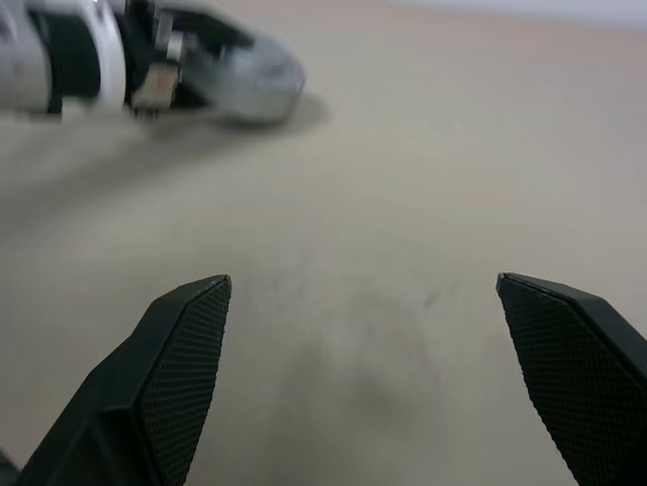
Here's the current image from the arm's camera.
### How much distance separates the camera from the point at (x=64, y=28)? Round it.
0.21 m.

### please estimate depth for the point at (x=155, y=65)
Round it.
0.23 m.

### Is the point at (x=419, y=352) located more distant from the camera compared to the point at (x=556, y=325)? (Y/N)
Y.

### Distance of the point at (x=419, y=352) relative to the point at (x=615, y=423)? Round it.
0.10 m.

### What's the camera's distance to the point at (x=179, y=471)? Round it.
0.07 m.

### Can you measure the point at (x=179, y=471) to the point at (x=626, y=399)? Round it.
0.07 m.

